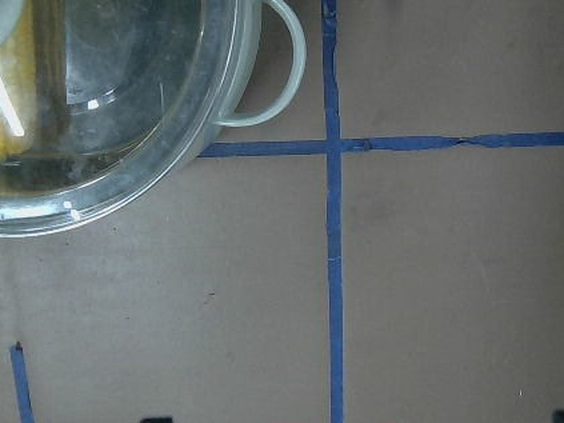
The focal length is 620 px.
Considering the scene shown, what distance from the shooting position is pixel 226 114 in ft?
1.04

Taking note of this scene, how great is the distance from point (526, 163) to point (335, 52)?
0.16 meters

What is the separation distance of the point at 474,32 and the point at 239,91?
0.18 m

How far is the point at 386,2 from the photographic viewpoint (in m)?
0.41

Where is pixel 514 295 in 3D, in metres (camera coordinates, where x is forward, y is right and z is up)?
(0.461, 0.175, -0.064)

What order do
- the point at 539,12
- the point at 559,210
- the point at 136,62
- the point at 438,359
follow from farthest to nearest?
the point at 438,359
the point at 559,210
the point at 539,12
the point at 136,62

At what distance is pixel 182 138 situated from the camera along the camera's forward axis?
1.001 ft

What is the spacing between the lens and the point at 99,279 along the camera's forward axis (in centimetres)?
46.9

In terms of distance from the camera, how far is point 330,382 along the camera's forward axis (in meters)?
0.48

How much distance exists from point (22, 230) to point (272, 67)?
198 mm

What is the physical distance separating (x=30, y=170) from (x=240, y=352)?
0.735 ft

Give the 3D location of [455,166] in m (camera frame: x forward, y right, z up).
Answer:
(0.438, 0.124, 0.032)

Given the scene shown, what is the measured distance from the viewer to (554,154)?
1.421 feet

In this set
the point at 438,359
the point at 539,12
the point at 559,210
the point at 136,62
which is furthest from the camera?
the point at 438,359

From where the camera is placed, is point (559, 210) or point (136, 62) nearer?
point (136, 62)

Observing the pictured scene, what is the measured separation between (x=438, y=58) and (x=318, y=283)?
0.603 feet

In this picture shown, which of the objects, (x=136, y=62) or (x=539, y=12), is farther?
(x=539, y=12)

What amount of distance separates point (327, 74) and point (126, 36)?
0.13 metres

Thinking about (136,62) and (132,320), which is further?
(132,320)

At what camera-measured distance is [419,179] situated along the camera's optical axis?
44.1 cm

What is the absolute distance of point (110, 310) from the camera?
0.48 meters

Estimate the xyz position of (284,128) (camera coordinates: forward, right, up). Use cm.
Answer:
(43.6, 0.2, 5.8)

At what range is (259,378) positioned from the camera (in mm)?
486
